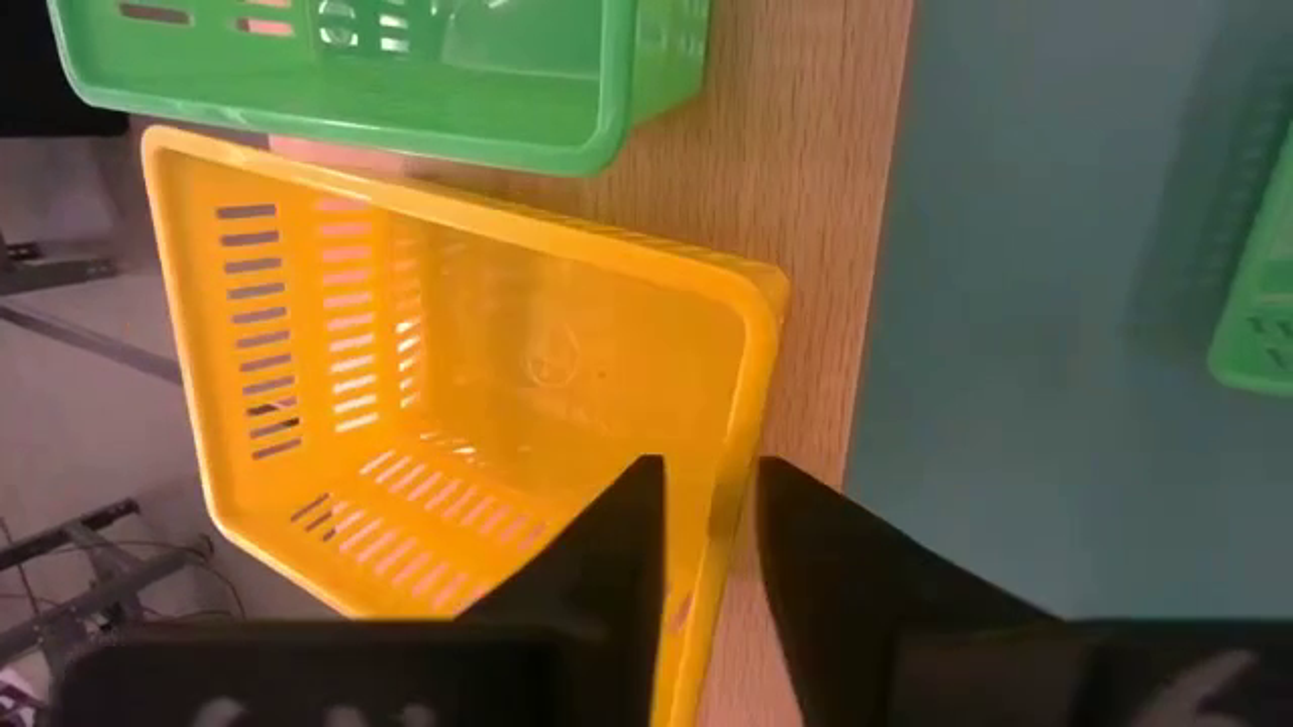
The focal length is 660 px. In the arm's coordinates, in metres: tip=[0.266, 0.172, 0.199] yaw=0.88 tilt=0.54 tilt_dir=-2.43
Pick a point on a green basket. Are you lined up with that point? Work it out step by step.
Green basket: pixel (1249, 356)
Spot straight below the gripper: (820, 393)
Offset right in the picture ≈ 0.103 m
Offset up in the picture ≈ -0.003 m
Picture right, in the arm's axes = (cos(yaw), sin(yaw)) = (cos(0.88), sin(0.88)) = (0.637, 0.771)
Picture up, in the arm's axes = (-sin(yaw), cos(yaw)) = (-0.771, 0.637)
Move = offset right · picture right + offset up · picture up = 0.103 · (0.637, 0.771) + (-0.003) · (-0.771, 0.637) = (0.068, 0.078) m
New position = tip + move = (0.266, 0.172) + (0.068, 0.078) = (0.334, 0.250) m
Distance to move = √(0.068² + 0.078²) = 0.103 m
Lined up (within 0.02 m)? 0.103 ≥ 0.02, so no
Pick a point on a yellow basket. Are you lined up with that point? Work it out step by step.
Yellow basket: pixel (451, 346)
Spot straight below the gripper: (820, 393)
Offset right in the picture ≈ -0.119 m
Offset up in the picture ≈ 0.000 m
Picture right, in the arm's axes = (cos(yaw), sin(yaw)) = (cos(0.88), sin(0.88)) = (0.637, 0.771)
Picture up, in the arm's axes = (-sin(yaw), cos(yaw)) = (-0.771, 0.637)
Move = offset right · picture right + offset up · picture up = -0.119 · (0.637, 0.771) + 0.000 · (-0.771, 0.637) = (-0.076, -0.092) m
New position = tip + move = (0.266, 0.172) + (-0.076, -0.092) = (0.190, 0.080) m
Distance to move = √((-0.076)² + (-0.092)²) = 0.119 m
Lined up (within 0.02 m)? 0.119 ≥ 0.02, so no
